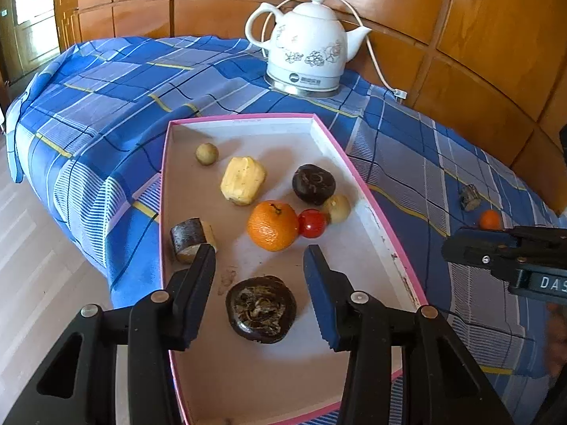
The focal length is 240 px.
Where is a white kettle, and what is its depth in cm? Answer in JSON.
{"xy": [309, 48], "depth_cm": 35.3}
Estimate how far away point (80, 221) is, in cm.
20.8
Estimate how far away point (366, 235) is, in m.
0.216
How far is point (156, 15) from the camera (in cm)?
64.4
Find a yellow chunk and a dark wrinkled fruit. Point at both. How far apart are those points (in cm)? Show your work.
Yellow chunk: pixel (243, 177), depth ≈ 22.0 cm
Dark wrinkled fruit: pixel (261, 305), depth ≈ 14.2 cm
Offset across the image ≈ 8.6 cm
Depth offset = 22.0 - 14.2 = 7.8 cm
Total distance = √(offset across the image² + depth offset²) = √(8.6² + 7.8²) = 11.6 cm
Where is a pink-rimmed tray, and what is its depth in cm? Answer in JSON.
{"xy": [228, 379], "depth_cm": 12.5}
